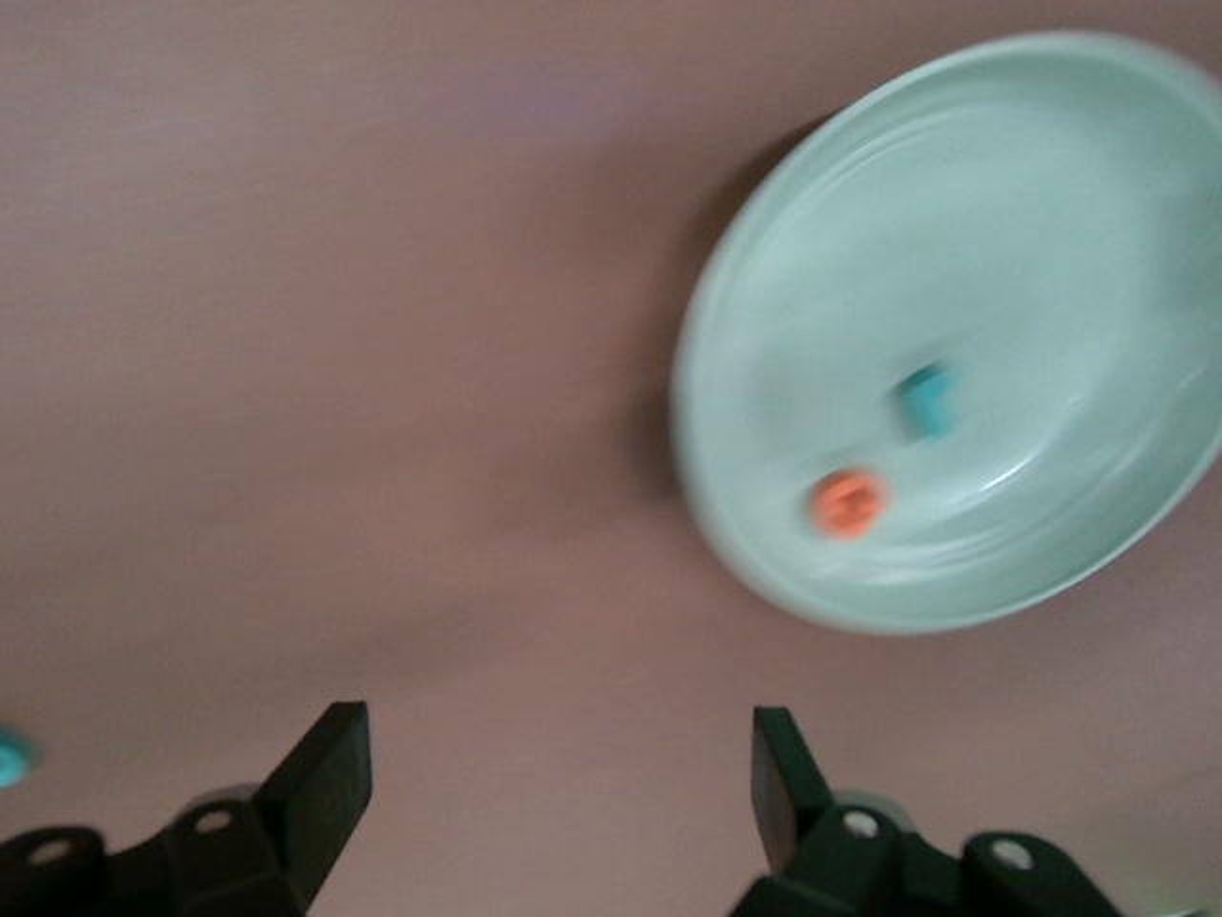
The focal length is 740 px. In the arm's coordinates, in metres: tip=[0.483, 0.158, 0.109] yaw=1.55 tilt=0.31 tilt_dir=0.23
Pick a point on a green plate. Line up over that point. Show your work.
Green plate: at (961, 300)
Where the gripper would land: (556, 498)
Gap right in the picture: about 0.140 m
Gap up in the picture: about 0.069 m
Picture right, in the arm's axes = (cos(yaw), sin(yaw)) = (cos(1.55), sin(1.55)) = (0.021, 1.000)
Picture up, in the arm's axes = (-sin(yaw), cos(yaw)) = (-1.000, 0.021)
Move = gap right * picture right + gap up * picture up = 0.140 * (0.021, 1.000) + 0.069 * (-1.000, 0.021) = (-0.066, 0.141) m
Goal = tip + move = (0.483, 0.158) + (-0.066, 0.141) = (0.417, 0.299) m
Distance to move = sqrt((-0.066)^2 + 0.141^2) = 0.156 m
Lined up to begin with (within 0.02 m)? 0.156 >= 0.02, so no
